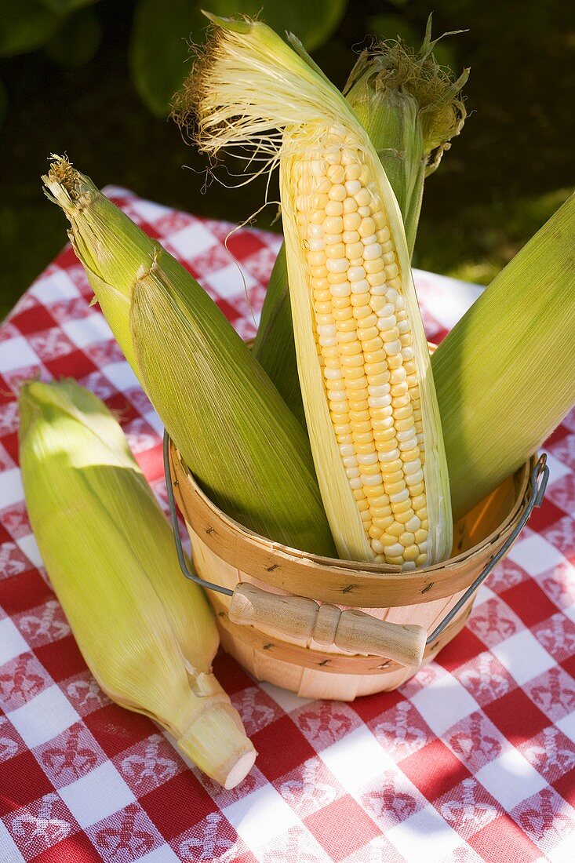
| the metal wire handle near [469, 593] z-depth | 55.9 cm |
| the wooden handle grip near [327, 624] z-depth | 51.6 cm |
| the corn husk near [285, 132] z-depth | 52.0 cm |
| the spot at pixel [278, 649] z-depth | 57.7 cm |
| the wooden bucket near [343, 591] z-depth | 53.0 cm |
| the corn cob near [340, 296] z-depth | 52.6 cm |
